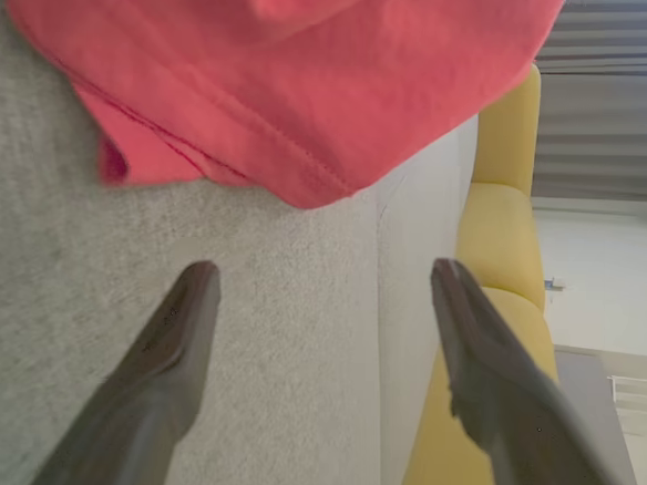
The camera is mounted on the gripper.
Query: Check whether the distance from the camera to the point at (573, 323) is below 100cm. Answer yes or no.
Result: No.
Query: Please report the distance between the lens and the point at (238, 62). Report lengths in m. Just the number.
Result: 0.139
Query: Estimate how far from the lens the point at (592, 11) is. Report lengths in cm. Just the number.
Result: 318.7
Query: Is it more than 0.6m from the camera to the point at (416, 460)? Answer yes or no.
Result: Yes.
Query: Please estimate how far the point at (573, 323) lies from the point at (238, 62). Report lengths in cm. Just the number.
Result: 223.5
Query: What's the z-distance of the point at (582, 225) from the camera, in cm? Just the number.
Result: 312.0
